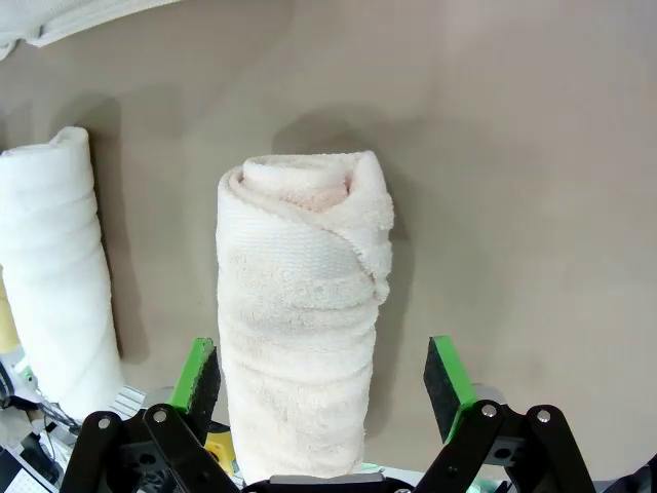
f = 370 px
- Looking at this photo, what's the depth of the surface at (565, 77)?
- Looks like 13.9cm.
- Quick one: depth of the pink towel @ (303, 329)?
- Roughly 14.4cm.
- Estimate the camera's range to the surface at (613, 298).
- It's roughly 17.0cm from the lens.
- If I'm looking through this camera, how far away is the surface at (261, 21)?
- Looks like 16.5cm.
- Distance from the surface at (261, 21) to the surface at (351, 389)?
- Best guess: 19.0cm.
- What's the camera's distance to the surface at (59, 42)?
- Estimated at 19.5cm.
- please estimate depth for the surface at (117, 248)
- The camera is 24.6cm from the surface at (117, 248).
